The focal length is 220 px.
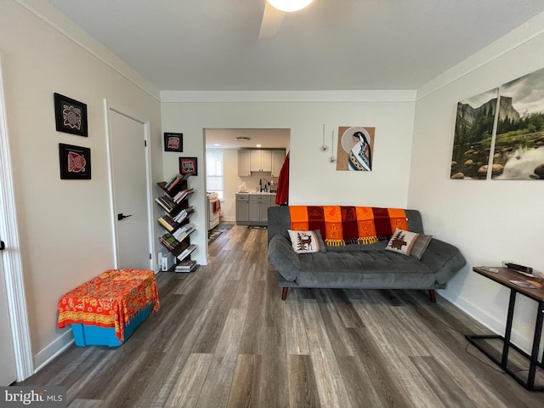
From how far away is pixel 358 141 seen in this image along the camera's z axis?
3.12 meters

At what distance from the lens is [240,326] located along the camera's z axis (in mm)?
1976

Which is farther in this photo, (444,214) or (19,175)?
(444,214)

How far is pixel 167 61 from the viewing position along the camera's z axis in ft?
7.61

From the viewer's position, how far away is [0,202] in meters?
1.29

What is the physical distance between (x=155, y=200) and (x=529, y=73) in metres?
3.86

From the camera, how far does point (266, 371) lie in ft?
4.99

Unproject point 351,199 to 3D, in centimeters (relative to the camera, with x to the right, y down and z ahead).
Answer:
(116, -7, 325)

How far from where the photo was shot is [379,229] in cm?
287

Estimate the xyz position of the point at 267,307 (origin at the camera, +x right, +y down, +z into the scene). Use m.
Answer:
(-0.05, 1.06, 2.29)

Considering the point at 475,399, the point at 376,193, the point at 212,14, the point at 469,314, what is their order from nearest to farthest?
the point at 475,399 < the point at 212,14 < the point at 469,314 < the point at 376,193

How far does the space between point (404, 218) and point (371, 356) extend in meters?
1.82

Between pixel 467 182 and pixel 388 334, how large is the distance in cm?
167

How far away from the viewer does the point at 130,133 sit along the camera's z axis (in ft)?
8.30

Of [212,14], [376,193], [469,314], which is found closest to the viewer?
[212,14]

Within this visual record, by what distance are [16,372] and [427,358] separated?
2771 millimetres

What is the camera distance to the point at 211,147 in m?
6.50

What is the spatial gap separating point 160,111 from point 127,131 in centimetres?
86

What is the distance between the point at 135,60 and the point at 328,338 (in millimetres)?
3244

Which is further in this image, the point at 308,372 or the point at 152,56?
the point at 152,56

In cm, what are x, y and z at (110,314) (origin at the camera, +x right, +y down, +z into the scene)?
(-117, 80, 162)

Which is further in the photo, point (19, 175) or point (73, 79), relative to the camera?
point (73, 79)

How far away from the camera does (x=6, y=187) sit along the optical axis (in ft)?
4.28
